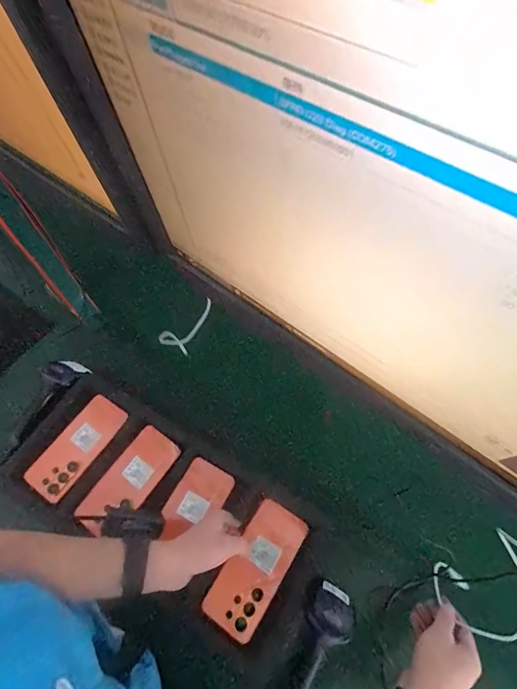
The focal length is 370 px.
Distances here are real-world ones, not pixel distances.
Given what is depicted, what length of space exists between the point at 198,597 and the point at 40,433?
14.43 inches

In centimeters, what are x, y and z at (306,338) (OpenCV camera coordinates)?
(3.0, -0.4, 23.8)

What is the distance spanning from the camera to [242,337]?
24.05 inches

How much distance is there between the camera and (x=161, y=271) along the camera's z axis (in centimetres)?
73.7

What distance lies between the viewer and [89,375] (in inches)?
25.73

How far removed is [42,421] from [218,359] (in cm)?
31.9

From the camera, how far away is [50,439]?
2.049 feet

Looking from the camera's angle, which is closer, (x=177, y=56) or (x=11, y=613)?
(x=177, y=56)

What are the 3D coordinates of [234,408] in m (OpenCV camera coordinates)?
(-0.038, 0.104, 0.604)

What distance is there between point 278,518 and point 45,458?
1.249ft

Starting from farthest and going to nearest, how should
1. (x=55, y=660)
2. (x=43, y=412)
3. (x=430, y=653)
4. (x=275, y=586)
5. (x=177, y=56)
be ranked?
(x=43, y=412) → (x=275, y=586) → (x=430, y=653) → (x=55, y=660) → (x=177, y=56)

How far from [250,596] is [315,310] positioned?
448 mm

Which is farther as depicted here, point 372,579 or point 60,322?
point 60,322

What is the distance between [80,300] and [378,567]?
717 millimetres

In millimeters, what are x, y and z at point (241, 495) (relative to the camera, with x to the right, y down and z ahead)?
(-26, 227, 561)

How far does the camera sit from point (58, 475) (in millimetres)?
584

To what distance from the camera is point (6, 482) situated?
60.4cm

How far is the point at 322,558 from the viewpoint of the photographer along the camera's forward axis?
1.807 ft

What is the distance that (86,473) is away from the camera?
0.588 m

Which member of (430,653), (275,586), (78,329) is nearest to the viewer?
(430,653)

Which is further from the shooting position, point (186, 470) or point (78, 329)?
point (78, 329)

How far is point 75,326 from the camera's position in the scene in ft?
2.550

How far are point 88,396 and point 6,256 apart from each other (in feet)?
2.123
